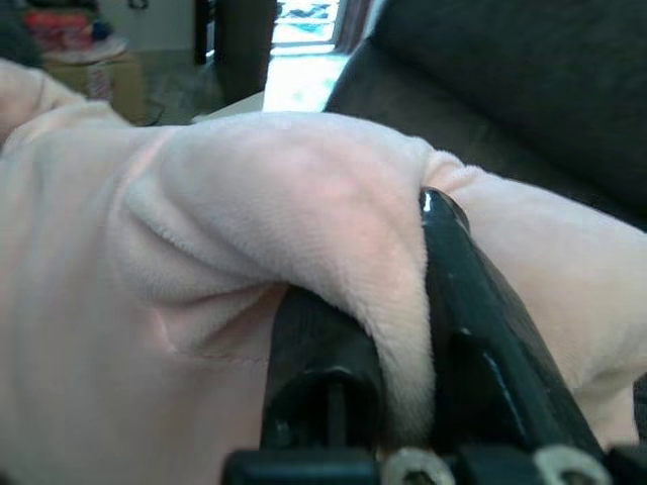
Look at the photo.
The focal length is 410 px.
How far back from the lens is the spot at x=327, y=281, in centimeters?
5.6 cm.
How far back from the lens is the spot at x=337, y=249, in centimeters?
5.5 cm.
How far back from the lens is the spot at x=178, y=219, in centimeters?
7.0 cm.
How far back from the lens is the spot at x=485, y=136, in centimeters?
51.4 cm.
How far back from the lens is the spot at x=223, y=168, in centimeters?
6.5 cm.
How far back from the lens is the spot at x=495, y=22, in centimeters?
47.7 cm.
